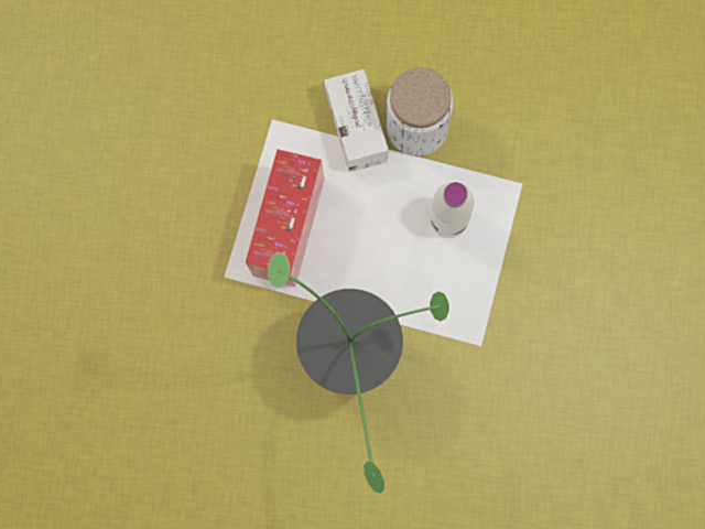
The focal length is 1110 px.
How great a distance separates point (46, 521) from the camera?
143.4 cm

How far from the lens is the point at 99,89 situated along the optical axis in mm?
1557

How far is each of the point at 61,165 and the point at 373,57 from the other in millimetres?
461

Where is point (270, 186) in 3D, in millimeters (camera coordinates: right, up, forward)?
(-105, 100, 1424)

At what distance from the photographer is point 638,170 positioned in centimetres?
151.4

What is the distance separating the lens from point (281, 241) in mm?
1408

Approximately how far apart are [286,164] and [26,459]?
51.4 centimetres

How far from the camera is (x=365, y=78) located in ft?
4.899

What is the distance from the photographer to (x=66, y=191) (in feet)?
5.009

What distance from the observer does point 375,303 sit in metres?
1.364

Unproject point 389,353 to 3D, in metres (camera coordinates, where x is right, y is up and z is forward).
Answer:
(0.045, -0.108, 1.350)

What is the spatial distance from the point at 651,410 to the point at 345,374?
415mm

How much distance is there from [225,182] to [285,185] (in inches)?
5.31

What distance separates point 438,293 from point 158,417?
0.456m

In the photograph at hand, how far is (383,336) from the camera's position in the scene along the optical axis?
4.445ft

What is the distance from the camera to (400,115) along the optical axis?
140.8 centimetres

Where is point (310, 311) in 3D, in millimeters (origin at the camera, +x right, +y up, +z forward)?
(-52, -58, 1364)

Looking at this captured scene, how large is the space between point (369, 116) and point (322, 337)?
32.0cm
